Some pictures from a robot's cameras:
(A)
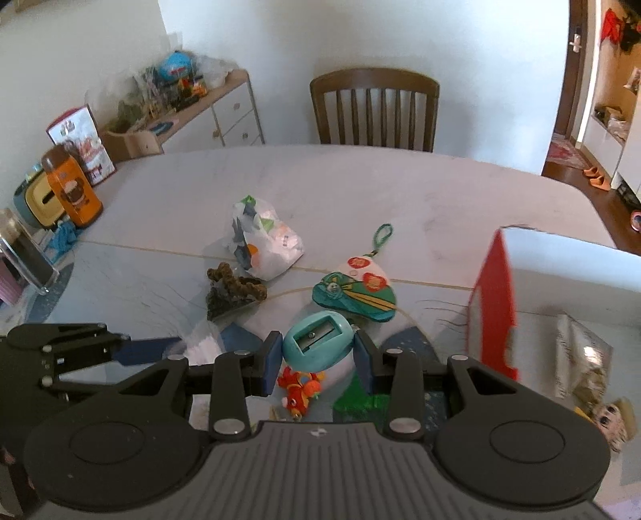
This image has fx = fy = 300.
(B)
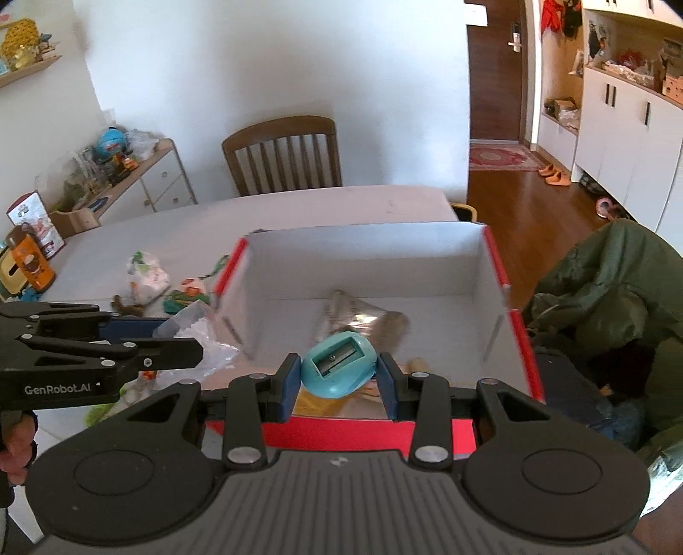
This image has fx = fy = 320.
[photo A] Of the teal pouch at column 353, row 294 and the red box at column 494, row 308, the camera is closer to the red box.
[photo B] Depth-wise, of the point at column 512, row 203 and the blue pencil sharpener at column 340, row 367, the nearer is the blue pencil sharpener at column 340, row 367.
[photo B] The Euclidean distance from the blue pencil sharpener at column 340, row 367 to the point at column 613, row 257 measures 621 millimetres.
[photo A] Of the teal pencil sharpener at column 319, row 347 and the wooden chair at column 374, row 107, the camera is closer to the teal pencil sharpener.
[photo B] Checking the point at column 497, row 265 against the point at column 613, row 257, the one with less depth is the point at column 497, row 265.
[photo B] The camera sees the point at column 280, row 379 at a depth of 101 millimetres.
